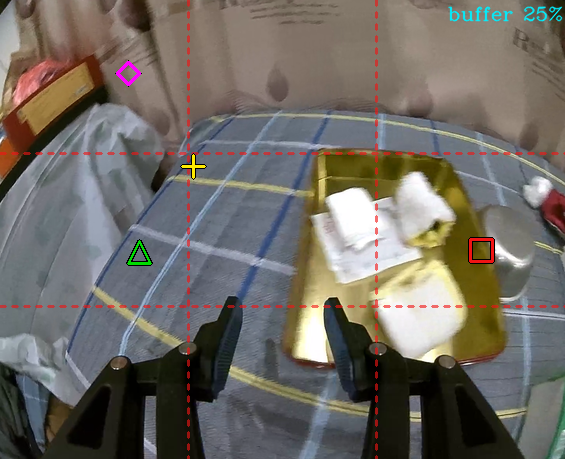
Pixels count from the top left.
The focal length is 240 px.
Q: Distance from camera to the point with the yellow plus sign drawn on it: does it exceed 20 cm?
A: Yes.
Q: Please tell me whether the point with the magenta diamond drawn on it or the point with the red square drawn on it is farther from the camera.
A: The point with the magenta diamond drawn on it.
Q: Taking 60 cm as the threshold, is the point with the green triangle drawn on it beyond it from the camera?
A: No.
